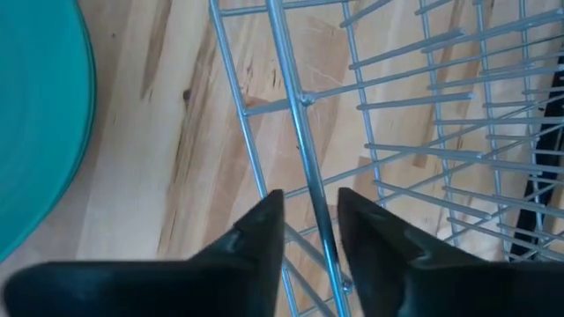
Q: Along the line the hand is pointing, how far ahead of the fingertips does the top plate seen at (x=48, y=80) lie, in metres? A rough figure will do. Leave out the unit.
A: 0.09
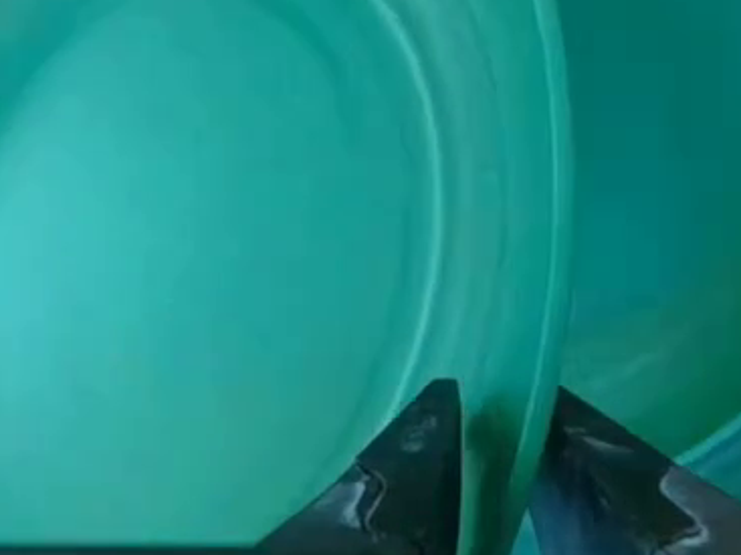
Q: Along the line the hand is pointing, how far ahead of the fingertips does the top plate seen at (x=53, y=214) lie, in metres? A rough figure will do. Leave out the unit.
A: 0.08
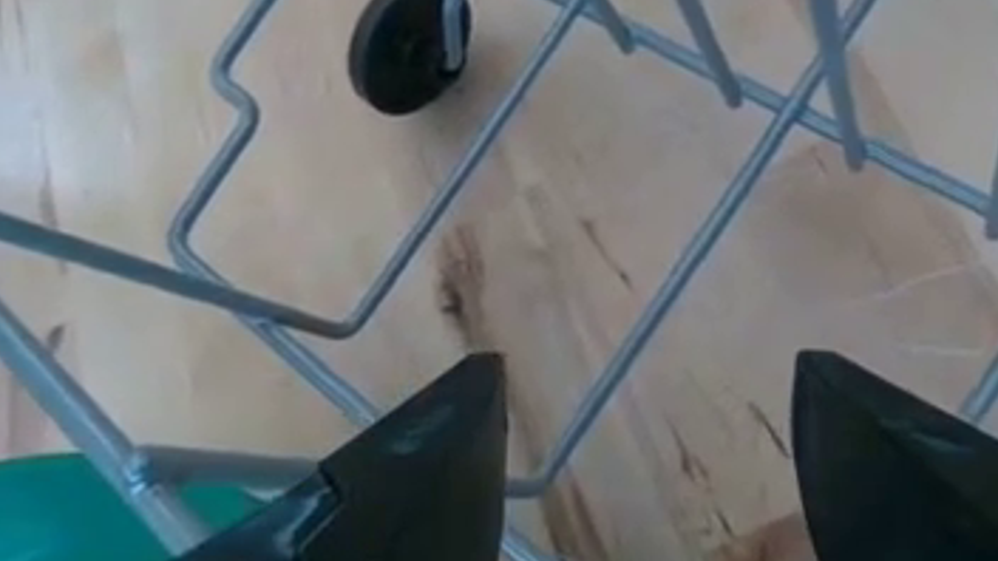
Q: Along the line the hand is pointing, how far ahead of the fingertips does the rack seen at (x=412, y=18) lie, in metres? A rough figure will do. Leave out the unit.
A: 0.19
